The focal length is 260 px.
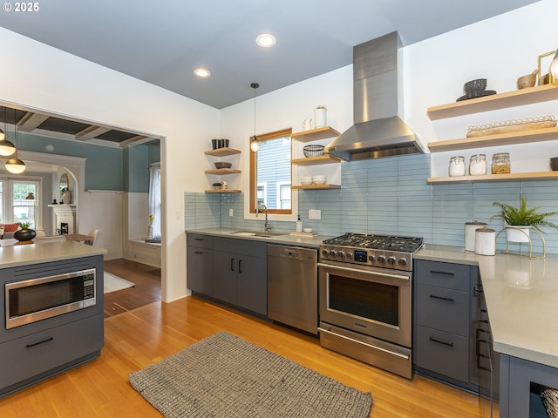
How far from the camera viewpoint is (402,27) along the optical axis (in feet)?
7.45

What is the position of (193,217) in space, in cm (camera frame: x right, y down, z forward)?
(-126, 12, 384)

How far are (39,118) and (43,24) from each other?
3.18m

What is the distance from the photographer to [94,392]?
1834 mm

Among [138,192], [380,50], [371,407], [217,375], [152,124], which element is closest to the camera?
[371,407]

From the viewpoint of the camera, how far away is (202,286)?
350 cm

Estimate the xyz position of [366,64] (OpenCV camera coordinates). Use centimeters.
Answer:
(84, -139, 250)

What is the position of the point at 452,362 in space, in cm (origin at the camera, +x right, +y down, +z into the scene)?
(121, 108, 183)

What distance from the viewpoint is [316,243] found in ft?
8.13

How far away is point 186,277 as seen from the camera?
12.3ft

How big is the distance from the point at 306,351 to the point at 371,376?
58cm

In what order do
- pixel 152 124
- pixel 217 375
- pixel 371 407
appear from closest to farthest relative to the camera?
1. pixel 371 407
2. pixel 217 375
3. pixel 152 124

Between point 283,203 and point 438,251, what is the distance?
192 cm

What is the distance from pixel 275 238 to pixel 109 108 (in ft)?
7.69

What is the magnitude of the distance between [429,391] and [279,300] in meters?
1.42

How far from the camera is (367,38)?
7.98ft

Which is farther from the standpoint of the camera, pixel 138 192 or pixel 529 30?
pixel 138 192

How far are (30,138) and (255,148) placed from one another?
528cm

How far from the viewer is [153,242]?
5.70 metres

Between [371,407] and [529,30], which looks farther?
[529,30]

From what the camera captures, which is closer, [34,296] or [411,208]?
[34,296]

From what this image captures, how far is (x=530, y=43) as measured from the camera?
2.03 metres

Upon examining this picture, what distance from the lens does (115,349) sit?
237 cm
